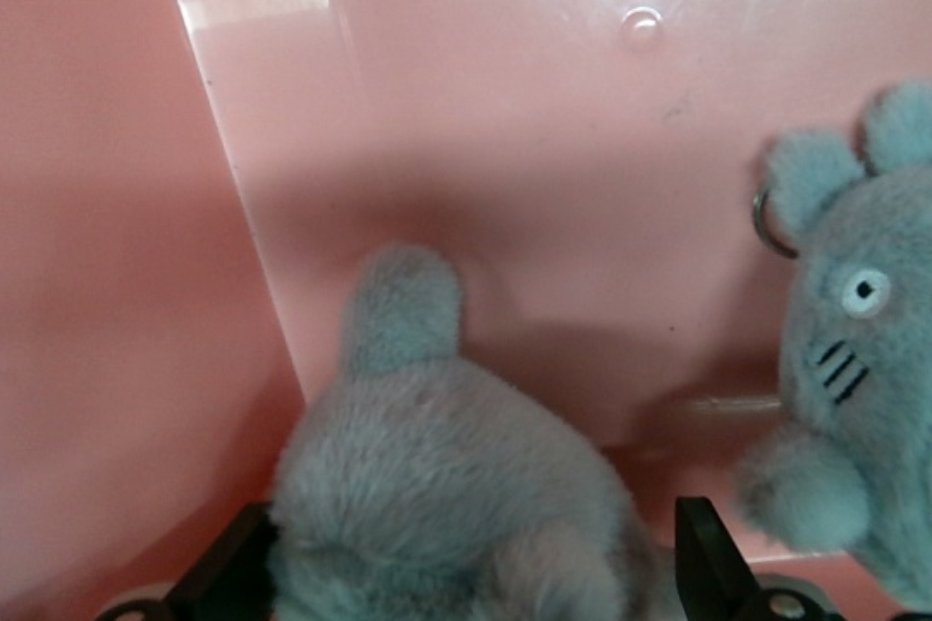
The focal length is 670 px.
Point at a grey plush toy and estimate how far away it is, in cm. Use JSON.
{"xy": [463, 541], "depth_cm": 12.5}
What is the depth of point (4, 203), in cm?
11.3
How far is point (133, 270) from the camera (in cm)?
13.8
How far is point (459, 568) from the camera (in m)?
0.123
